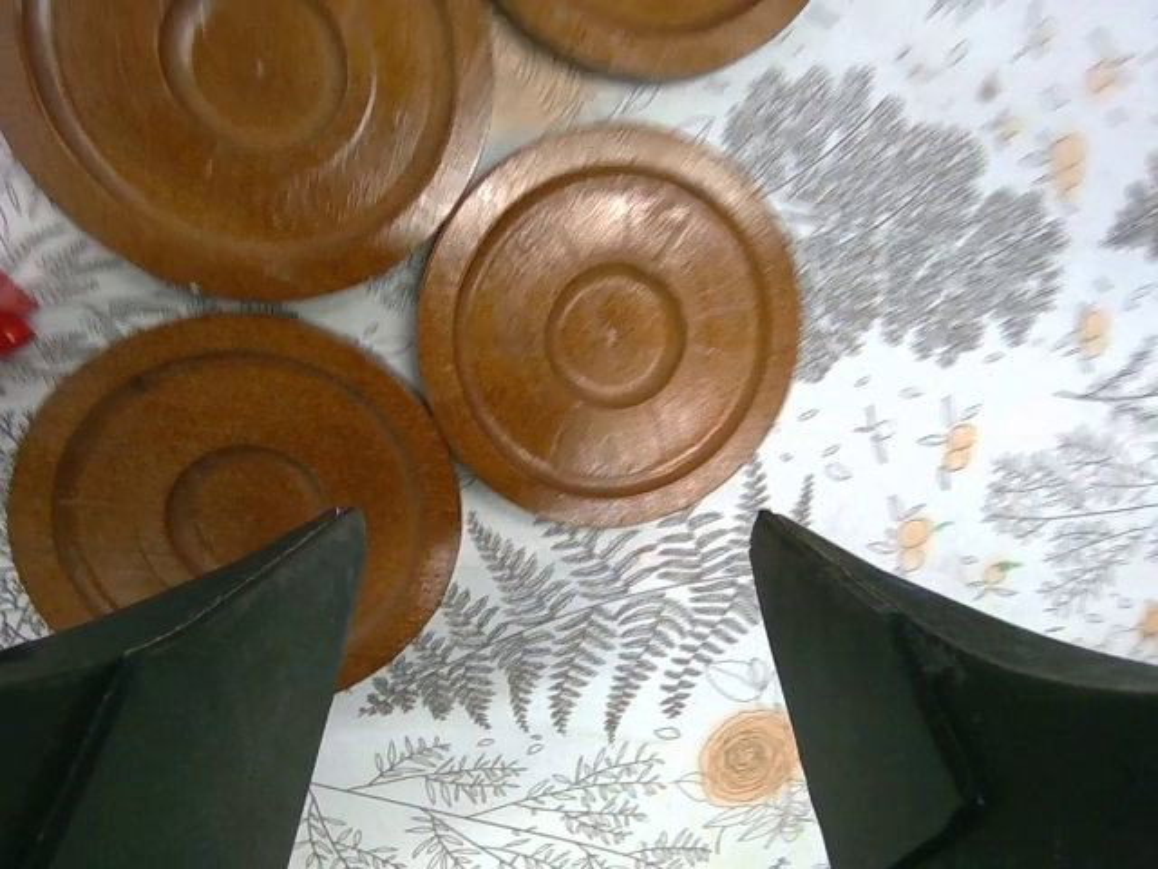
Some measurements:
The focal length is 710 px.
depth reading for the coaster @ (608, 306) (centimetres) ... 19.9
required jaw opening for the coaster @ (608, 306) (centimetres) ... 10.7
